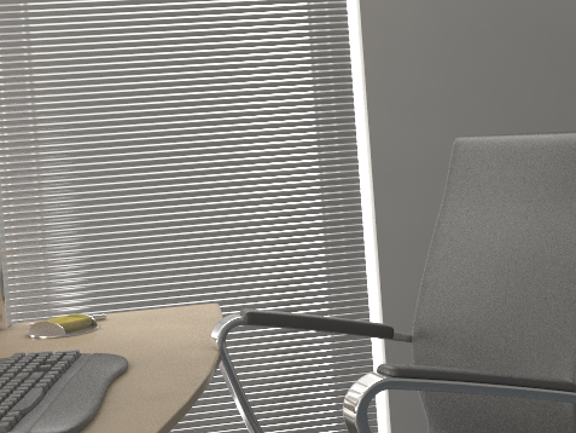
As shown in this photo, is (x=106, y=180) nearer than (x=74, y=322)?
No

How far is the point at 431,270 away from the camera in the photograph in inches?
73.2

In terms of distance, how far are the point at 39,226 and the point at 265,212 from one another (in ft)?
2.09

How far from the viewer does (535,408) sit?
1.53 m

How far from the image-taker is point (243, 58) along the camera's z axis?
3.10 metres

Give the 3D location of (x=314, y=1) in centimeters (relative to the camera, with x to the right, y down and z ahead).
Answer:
(8, -63, 311)

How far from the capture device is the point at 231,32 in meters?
3.09

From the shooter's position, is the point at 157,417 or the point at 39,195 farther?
the point at 39,195

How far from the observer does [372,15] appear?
3.07 metres

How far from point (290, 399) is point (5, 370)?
165cm

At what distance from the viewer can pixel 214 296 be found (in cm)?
313

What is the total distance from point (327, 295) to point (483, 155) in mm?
1447

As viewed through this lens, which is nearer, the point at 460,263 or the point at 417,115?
the point at 460,263

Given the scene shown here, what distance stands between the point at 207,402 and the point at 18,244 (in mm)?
699

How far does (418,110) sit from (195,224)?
727mm

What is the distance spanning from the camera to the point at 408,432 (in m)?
3.17

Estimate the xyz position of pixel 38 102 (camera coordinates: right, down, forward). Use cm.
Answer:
(-70, -32, 303)

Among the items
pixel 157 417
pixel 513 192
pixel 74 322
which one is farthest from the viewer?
pixel 74 322

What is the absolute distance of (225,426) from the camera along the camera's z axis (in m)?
3.17

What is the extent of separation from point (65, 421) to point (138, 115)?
182 centimetres

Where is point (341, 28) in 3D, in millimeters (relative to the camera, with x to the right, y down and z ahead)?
(157, -555, 3135)

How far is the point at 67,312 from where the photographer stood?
308 centimetres

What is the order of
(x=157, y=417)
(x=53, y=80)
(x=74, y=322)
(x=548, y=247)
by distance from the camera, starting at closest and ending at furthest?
(x=157, y=417) < (x=548, y=247) < (x=74, y=322) < (x=53, y=80)
